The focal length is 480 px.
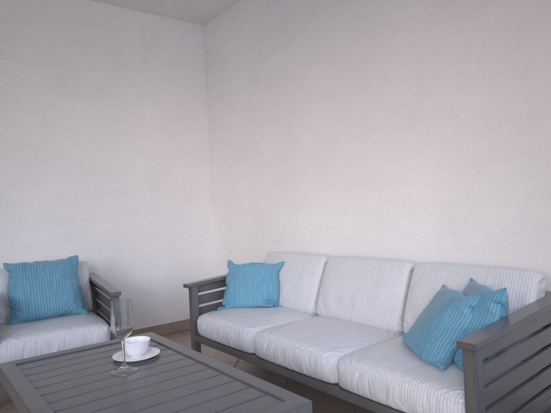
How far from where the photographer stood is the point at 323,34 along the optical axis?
3343 millimetres

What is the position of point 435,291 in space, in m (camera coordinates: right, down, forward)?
(0.81, 0.43, 2.41)

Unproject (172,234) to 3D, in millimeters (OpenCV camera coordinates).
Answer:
(-943, 258, 4365)

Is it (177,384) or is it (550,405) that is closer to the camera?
(177,384)

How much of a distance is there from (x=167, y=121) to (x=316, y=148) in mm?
1620

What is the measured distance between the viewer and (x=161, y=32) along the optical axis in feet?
14.3

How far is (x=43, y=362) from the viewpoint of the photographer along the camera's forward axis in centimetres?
210

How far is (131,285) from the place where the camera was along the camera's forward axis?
4.11 meters

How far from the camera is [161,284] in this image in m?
4.28

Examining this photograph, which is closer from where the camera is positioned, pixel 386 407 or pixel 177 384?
pixel 177 384

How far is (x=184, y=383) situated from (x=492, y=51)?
83.5 inches

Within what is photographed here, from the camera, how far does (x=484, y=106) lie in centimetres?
244

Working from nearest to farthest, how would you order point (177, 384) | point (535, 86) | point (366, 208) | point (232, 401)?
point (232, 401)
point (177, 384)
point (535, 86)
point (366, 208)

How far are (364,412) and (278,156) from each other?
2.01 m

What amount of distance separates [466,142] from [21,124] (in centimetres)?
316

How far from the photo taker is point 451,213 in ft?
8.57

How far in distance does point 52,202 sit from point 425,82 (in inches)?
114

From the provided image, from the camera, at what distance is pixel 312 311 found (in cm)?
309

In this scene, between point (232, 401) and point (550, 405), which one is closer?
point (232, 401)

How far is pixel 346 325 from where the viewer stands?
2674 mm

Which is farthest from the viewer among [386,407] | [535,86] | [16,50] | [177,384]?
[16,50]

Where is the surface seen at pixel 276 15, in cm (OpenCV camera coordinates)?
(1, -149, 374)

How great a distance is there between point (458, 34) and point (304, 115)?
4.16ft
